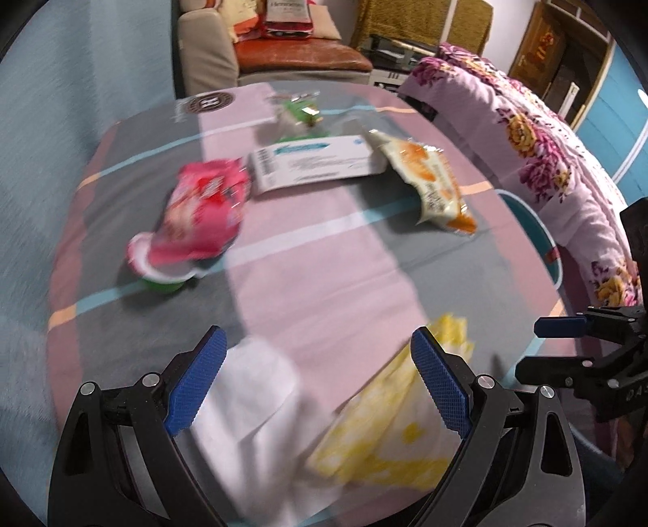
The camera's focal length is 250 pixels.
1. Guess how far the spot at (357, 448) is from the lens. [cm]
11.8
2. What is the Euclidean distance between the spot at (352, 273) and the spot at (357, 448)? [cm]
13.1
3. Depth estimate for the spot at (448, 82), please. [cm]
53.7
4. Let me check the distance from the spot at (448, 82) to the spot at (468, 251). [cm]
67.5
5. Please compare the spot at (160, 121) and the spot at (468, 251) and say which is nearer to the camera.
spot at (468, 251)
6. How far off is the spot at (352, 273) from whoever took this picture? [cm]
19.8
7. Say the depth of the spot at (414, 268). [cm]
20.7
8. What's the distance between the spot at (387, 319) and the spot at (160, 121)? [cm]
42.0
